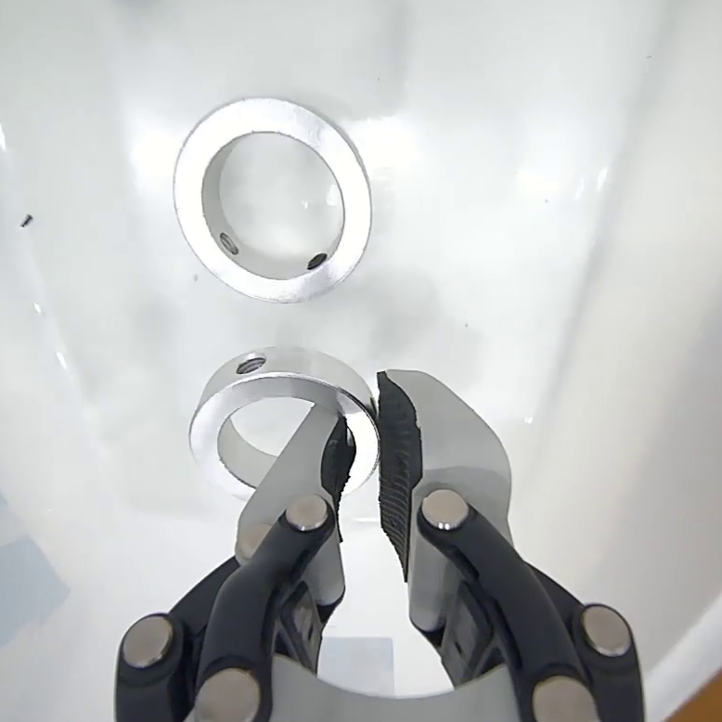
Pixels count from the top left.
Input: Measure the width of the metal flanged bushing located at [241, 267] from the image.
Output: 4.9 cm or so.
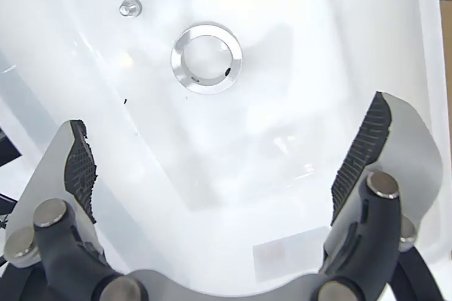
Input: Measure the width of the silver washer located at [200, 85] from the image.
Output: 5.2 cm or so.
